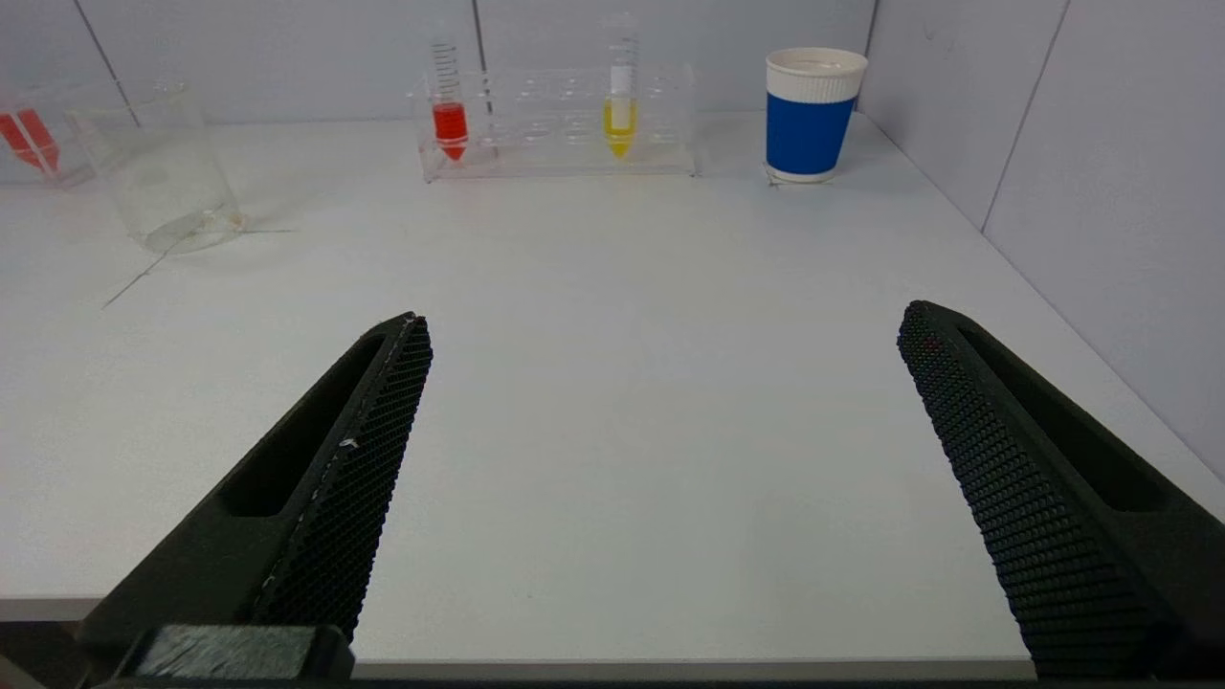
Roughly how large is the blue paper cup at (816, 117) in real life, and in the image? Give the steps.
Actual size ~ 10.8 cm
Opposite edges: (816, 48), (816, 181)
Size in pixels = 181 - 48 = 133 px
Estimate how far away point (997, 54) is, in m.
0.419
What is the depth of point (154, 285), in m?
0.417
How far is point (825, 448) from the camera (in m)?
0.289
